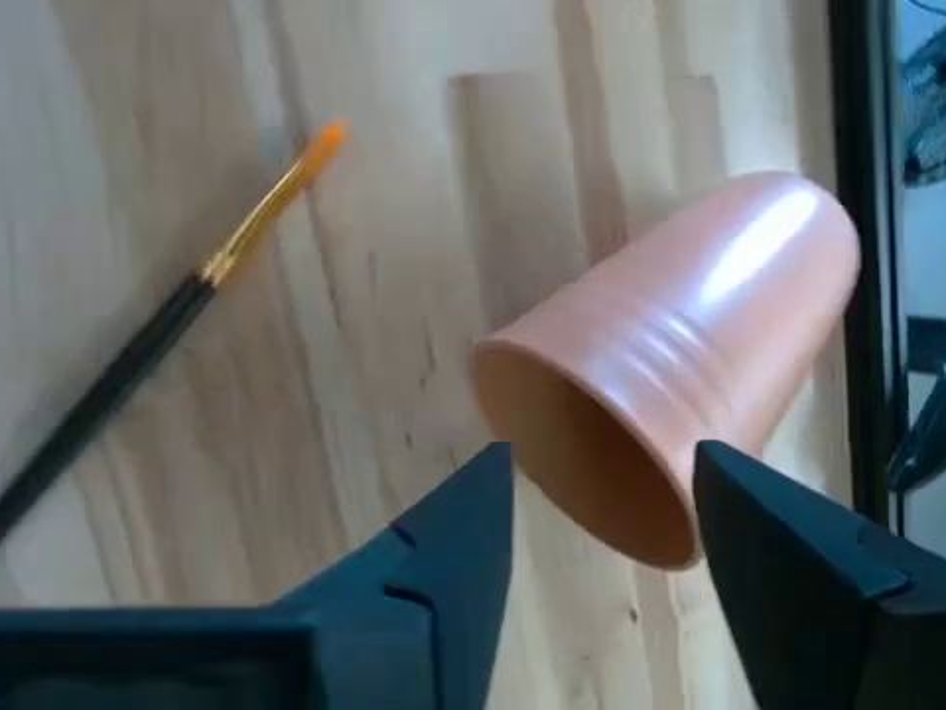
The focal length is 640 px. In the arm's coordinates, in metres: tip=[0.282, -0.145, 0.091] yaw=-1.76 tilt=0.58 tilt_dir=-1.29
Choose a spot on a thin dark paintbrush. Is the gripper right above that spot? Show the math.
Thin dark paintbrush: pixel (136, 361)
Spot straight below the gripper: (419, 384)
Error right in the picture ≈ -0.074 m
Error up in the picture ≈ 0.011 m
Picture right, in the arm's axes = (cos(yaw), sin(yaw)) = (cos(-1.76), sin(-1.76)) = (-0.188, -0.982)
Picture up, in the arm's axes = (-sin(yaw), cos(yaw)) = (0.982, -0.188)
Move = error right × picture right + error up × picture up = -0.074 × (-0.188, -0.982) + 0.011 × (0.982, -0.188) = (0.025, 0.071) m
Target = tip + move = (0.282, -0.145) + (0.025, 0.071) = (0.307, -0.074) m
Distance to move = √(0.025² + 0.071²) = 0.075 m
Lined up (within 0.02 m)? 0.075 ≥ 0.02, so no
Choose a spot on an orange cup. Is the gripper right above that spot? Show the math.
Orange cup: pixel (653, 363)
Spot straight below the gripper: (419, 384)
Error right in the picture ≈ 0.028 m
Error up in the picture ≈ 0.013 m
Picture right, in the arm's axes = (cos(yaw), sin(yaw)) = (cos(-1.76), sin(-1.76)) = (-0.188, -0.982)
Picture up, in the arm's axes = (-sin(yaw), cos(yaw)) = (0.982, -0.188)
Move = error right × picture right + error up × picture up = 0.028 × (-0.188, -0.982) + 0.013 × (0.982, -0.188) = (0.008, -0.030) m
Target = tip + move = (0.282, -0.145) + (0.008, -0.030) = (0.290, -0.175) m
Distance to move = √(0.008² + (-0.030)²) = 0.031 m
Lined up (within 0.02 m)? 0.031 ≥ 0.02, so no
